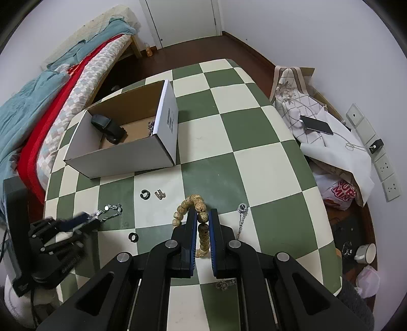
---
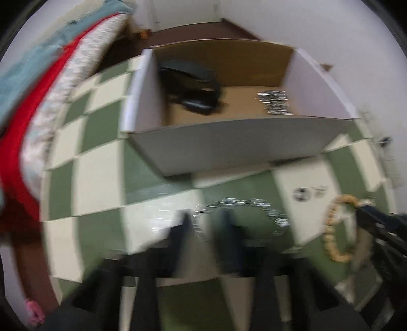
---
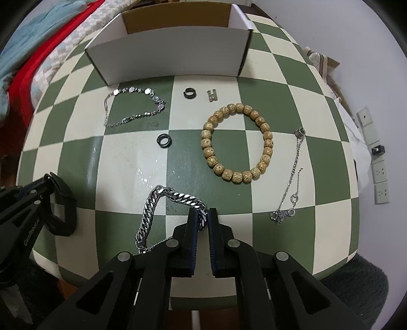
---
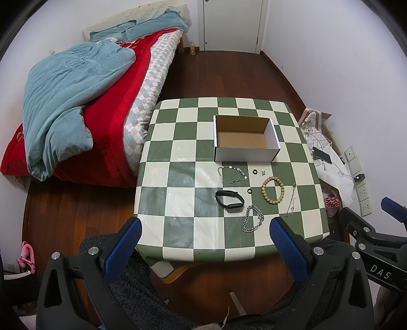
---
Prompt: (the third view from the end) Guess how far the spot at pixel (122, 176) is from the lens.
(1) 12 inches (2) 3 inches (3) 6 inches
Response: (3)

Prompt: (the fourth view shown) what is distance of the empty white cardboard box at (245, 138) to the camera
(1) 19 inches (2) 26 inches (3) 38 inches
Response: (1)

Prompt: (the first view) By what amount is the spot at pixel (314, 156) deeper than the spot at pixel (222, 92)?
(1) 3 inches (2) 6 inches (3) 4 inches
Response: (2)

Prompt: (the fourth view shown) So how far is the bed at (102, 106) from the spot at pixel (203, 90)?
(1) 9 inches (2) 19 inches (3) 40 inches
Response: (3)

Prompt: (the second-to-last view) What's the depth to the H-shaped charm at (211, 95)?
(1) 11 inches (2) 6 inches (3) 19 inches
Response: (2)

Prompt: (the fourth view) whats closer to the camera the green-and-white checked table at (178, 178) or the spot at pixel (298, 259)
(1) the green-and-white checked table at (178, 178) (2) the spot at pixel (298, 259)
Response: (2)

